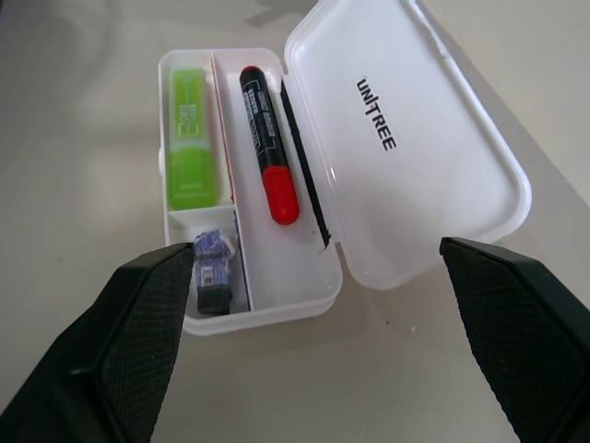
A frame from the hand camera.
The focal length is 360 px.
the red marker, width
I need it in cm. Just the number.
1.7
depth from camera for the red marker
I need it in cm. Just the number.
21.8
